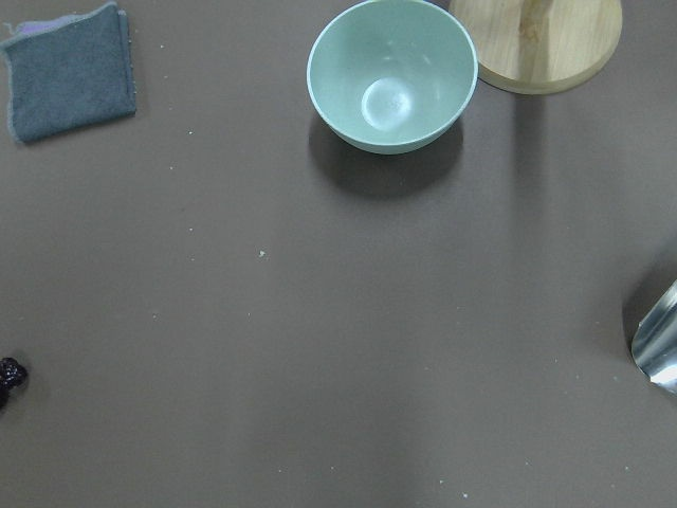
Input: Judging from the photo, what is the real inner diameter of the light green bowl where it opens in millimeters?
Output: 125
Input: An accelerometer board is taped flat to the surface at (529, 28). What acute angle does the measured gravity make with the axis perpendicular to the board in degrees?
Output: 4
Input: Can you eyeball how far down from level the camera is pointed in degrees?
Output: 75
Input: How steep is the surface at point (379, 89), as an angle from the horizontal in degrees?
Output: 8
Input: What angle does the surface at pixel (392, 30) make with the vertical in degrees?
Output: 33
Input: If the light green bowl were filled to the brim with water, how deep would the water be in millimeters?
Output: 47
